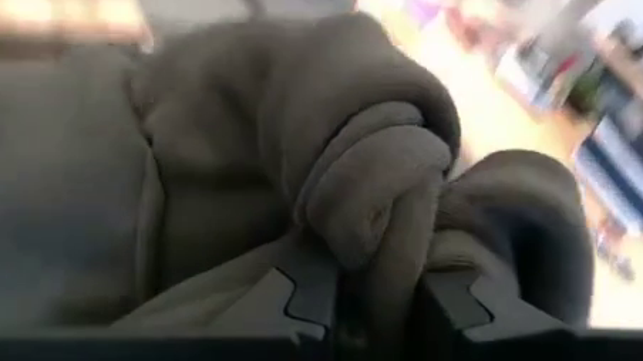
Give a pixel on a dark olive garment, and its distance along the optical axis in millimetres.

377,229, 87 millimetres

